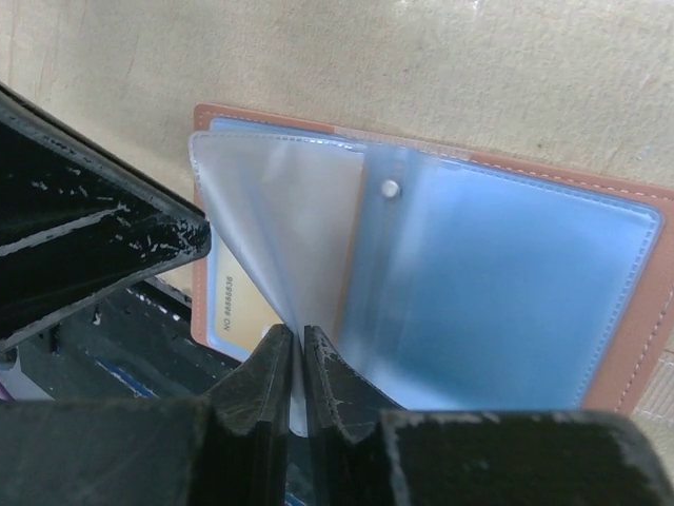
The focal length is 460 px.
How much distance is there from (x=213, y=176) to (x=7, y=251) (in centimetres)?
7.7

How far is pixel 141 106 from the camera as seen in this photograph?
18.5 cm

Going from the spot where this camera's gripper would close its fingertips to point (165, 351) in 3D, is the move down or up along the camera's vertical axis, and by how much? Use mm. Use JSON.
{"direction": "down", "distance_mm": 22}

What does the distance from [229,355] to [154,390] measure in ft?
0.240

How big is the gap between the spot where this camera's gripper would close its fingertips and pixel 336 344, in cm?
2.0

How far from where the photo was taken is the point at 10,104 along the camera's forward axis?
0.090 m

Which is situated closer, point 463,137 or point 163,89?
point 463,137

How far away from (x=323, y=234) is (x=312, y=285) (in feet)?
0.063

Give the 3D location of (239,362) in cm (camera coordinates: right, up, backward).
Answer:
(-4.4, -4.9, -20.3)

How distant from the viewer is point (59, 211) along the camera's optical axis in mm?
109

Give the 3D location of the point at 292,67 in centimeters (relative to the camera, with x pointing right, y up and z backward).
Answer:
(-1.5, 6.0, -14.9)

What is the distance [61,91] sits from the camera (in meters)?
0.206

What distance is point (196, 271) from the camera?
0.195 m

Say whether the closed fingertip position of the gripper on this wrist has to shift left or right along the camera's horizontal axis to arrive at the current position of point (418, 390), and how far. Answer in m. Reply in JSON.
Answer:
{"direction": "right", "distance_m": 0.040}

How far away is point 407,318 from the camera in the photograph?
0.149 meters

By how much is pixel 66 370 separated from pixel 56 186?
0.714ft

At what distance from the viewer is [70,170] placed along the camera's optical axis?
4.21 inches

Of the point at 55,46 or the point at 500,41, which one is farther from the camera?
the point at 55,46

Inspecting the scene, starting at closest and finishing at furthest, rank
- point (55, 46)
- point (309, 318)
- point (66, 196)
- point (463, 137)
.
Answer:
point (66, 196)
point (463, 137)
point (309, 318)
point (55, 46)

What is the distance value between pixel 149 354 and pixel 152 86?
135mm

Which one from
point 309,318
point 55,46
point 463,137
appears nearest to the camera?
point 463,137

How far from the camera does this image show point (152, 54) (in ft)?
0.570

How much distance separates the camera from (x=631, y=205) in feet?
0.386

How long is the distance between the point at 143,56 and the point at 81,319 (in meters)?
0.158

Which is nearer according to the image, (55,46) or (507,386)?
(507,386)

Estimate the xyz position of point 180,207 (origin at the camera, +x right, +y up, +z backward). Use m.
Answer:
(-0.047, 0.014, -0.134)

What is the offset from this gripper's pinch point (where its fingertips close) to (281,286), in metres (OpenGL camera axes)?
(-0.008, 0.016, -0.018)
